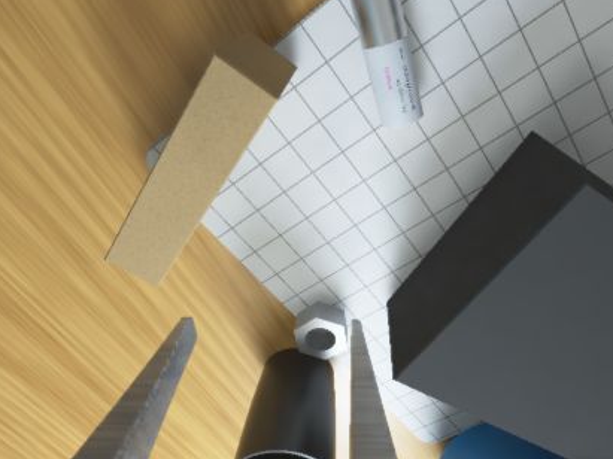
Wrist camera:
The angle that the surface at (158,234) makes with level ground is 0°.
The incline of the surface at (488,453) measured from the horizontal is 66°.
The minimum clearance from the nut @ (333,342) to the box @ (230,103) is 87 millimeters.
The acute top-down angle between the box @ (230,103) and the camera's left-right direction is 56°.
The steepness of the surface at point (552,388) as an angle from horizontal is 0°.
